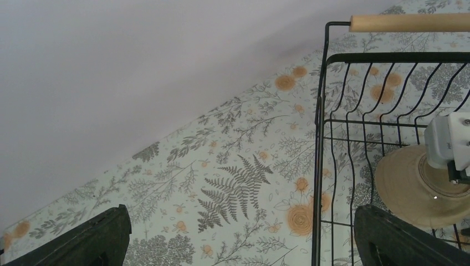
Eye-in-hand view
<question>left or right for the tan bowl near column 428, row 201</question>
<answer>Right</answer>
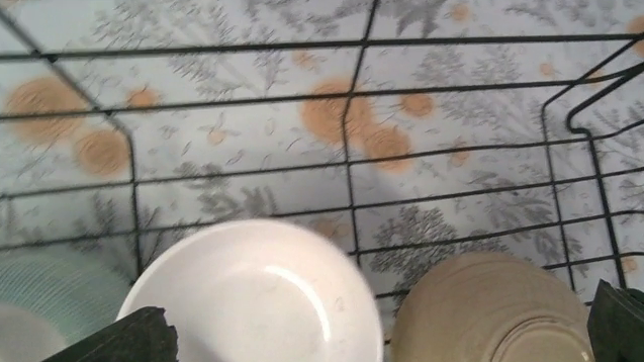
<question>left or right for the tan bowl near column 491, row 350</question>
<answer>Right</answer>
